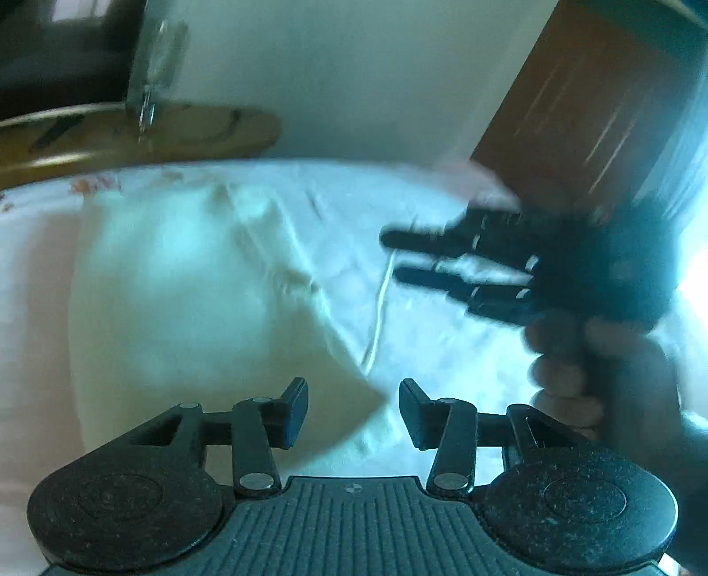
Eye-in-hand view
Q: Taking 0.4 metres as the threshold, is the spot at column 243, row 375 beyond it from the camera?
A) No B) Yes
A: A) No
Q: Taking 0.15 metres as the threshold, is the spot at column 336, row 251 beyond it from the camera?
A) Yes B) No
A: A) Yes
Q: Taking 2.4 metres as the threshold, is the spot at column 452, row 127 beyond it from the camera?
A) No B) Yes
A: A) No
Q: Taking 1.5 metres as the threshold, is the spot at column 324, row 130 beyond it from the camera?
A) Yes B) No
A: B) No
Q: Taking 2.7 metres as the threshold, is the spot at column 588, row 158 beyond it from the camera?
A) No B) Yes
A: A) No
